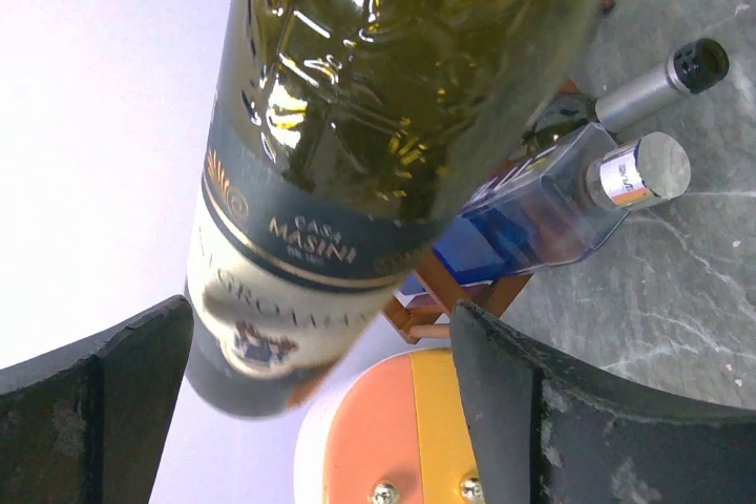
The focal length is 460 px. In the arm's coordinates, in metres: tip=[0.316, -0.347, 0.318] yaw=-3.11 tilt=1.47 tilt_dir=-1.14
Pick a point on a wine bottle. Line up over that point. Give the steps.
Wine bottle: at (381, 93)
Where the gripper would land: (320, 308)
Offset right in the picture ≈ 0.075 m
Offset up in the picture ≈ 0.030 m
Picture right, in the arm's axes = (cos(yaw), sin(yaw)) = (cos(-3.11), sin(-3.11)) = (-1.000, -0.032)
Picture up, in the arm's axes = (-sin(yaw), cos(yaw)) = (0.032, -1.000)
Move = offset right × picture right + offset up × picture up = 0.075 × (-1.000, -0.032) + 0.030 × (0.032, -1.000) = (-0.074, -0.032) m
New position = tip + move = (0.316, -0.347) + (-0.074, -0.032) = (0.242, -0.379) m
Distance to move = √((-0.074)² + (-0.032)²) = 0.081 m
Lined up before the move (within 0.02 m)? 0.081 ≥ 0.02, so no
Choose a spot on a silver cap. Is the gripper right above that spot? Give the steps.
Silver cap: at (645, 168)
Where the gripper would land: (320, 308)
Offset right in the picture ≈ -0.004 m
Offset up in the picture ≈ 0.073 m
Picture right, in the arm's axes = (cos(yaw), sin(yaw)) = (cos(-3.11), sin(-3.11)) = (-1.000, -0.032)
Picture up, in the arm's axes = (-sin(yaw), cos(yaw)) = (0.032, -1.000)
Move = offset right × picture right + offset up × picture up = -0.004 × (-1.000, -0.032) + 0.073 × (0.032, -1.000) = (0.006, -0.073) m
New position = tip + move = (0.316, -0.347) + (0.006, -0.073) = (0.322, -0.420) m
Distance to move = √(0.006² + (-0.073)²) = 0.073 m
Lined up (within 0.02 m)? 0.073 ≥ 0.02, so no
